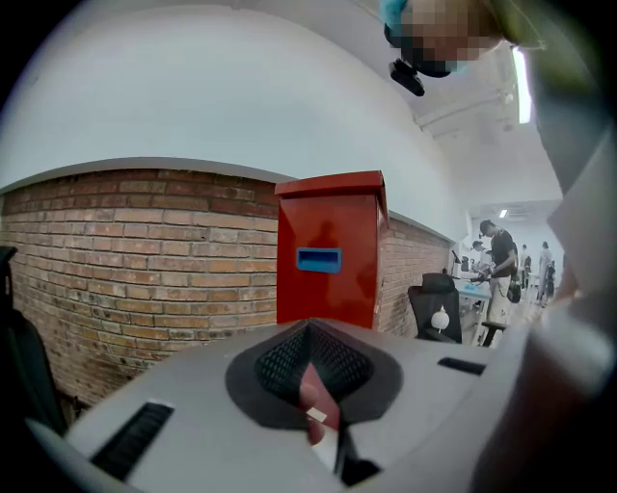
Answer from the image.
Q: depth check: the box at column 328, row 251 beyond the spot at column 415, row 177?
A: no
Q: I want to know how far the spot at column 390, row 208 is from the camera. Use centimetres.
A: 81.3 cm
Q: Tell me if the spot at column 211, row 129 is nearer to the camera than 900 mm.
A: yes
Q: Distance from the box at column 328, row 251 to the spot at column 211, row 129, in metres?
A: 0.558 m
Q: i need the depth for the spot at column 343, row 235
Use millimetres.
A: 211 mm
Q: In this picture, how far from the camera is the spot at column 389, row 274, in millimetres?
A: 1064 mm
